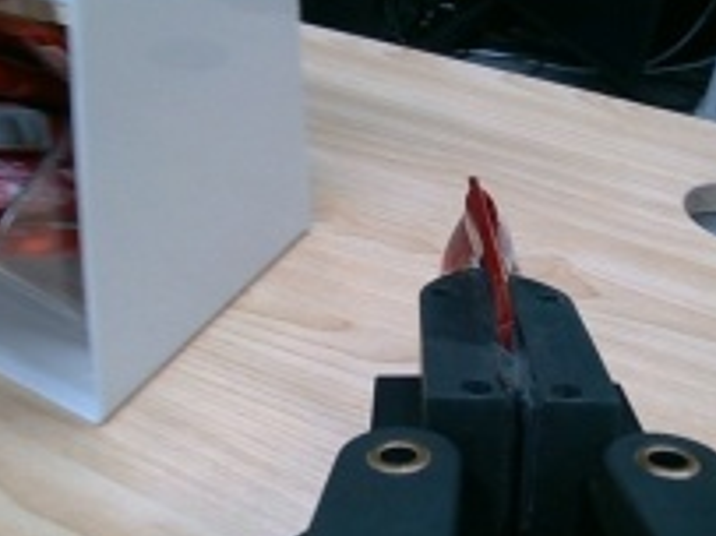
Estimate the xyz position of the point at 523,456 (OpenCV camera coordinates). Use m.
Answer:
(0.018, 0.020, 0.080)

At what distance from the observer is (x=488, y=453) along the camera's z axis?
79 millimetres

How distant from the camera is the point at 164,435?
0.827 feet

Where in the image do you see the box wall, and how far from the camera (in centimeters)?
(181, 118), 24.3 centimeters

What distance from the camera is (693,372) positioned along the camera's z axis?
26.7 cm

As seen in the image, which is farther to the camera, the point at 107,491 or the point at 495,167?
the point at 495,167

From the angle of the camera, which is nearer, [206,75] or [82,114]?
[82,114]

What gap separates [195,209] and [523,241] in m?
0.14

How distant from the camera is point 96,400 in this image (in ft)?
0.82

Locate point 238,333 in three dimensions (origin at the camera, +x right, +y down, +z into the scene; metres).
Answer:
(-0.044, 0.025, 0.288)

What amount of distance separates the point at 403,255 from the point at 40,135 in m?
0.15

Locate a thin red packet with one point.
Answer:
(481, 252)

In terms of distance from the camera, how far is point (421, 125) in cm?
40.7

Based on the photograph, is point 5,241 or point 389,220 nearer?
point 5,241

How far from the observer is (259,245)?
30.5 centimetres

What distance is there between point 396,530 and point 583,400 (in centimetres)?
2.6

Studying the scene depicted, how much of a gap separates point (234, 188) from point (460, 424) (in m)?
0.21

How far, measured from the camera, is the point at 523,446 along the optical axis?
0.08m

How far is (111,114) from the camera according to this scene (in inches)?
8.53
